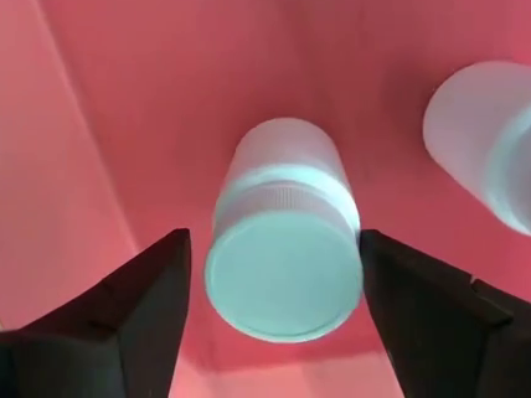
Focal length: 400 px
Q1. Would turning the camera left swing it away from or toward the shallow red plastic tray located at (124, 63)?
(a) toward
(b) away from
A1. (a) toward

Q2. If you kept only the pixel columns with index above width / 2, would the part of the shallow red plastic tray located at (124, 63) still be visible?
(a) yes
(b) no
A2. (b) no

